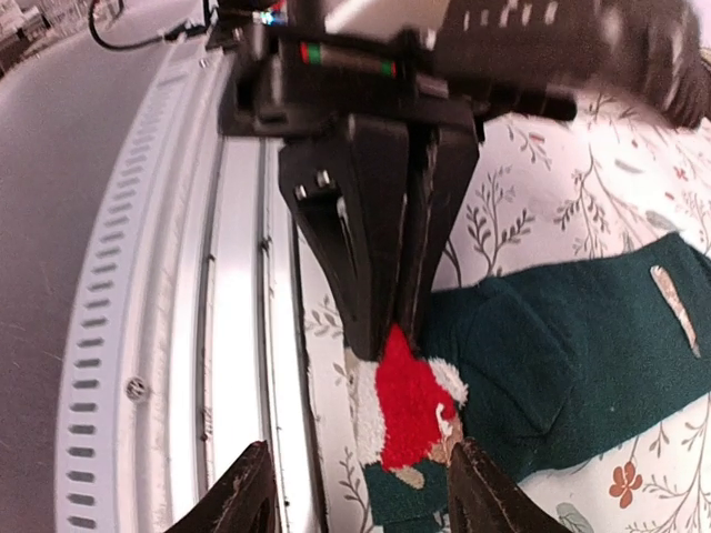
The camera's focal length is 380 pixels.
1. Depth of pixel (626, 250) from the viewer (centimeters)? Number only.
16.8
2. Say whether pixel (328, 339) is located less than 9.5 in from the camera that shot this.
yep
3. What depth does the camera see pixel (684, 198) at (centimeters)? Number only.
18.6
